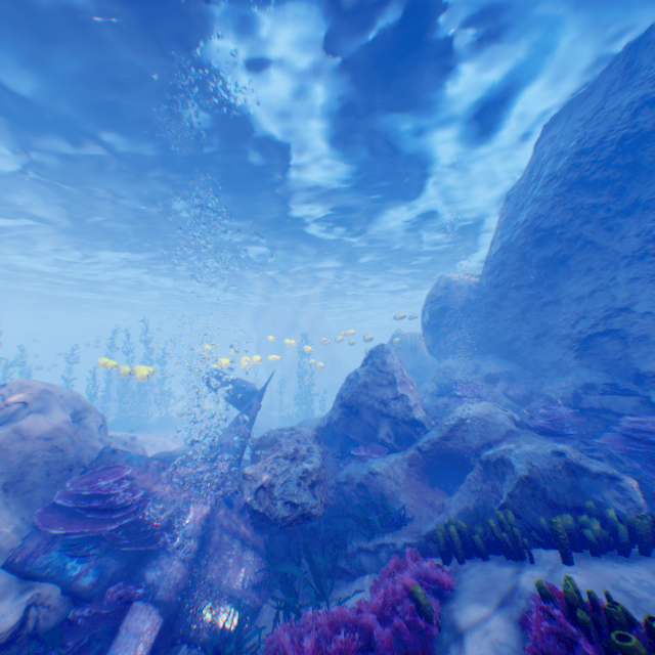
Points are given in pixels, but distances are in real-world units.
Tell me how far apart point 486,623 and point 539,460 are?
3.21 m

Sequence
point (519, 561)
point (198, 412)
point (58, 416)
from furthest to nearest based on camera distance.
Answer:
1. point (198, 412)
2. point (58, 416)
3. point (519, 561)

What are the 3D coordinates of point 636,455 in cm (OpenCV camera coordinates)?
(727, 303, 772)

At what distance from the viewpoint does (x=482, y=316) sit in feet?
41.8

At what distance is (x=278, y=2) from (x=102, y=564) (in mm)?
12242

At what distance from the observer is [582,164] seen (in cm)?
950

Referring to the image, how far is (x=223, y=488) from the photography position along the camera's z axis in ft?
26.2

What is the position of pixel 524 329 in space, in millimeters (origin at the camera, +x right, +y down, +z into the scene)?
(6941, 54, 11539)

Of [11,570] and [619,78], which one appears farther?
[619,78]

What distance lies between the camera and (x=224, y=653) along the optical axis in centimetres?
542

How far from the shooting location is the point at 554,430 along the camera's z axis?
27.9 ft

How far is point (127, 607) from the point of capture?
17.8 ft

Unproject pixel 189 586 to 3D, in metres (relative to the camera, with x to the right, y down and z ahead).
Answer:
(-2.64, 4.97, 6.27)

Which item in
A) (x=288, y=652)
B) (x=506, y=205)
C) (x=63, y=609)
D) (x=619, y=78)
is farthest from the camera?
(x=506, y=205)

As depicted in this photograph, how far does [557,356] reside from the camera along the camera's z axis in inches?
406

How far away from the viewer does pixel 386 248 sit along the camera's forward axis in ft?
76.1

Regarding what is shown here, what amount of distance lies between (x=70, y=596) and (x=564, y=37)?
53.1ft

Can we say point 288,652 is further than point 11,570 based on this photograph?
No

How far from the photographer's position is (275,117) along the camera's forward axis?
11008 mm

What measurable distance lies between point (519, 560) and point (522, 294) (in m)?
8.84

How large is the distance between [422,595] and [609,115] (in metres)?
12.2

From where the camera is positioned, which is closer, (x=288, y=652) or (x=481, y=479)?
(x=288, y=652)

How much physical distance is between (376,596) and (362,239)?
19.6 m
